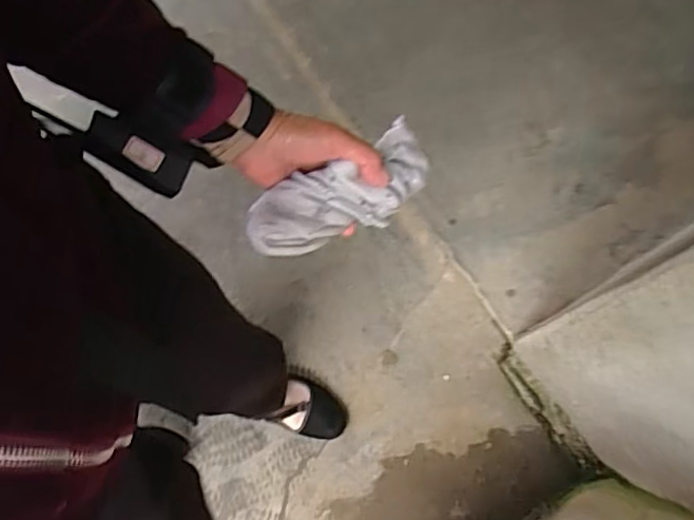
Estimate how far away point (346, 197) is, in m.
0.450
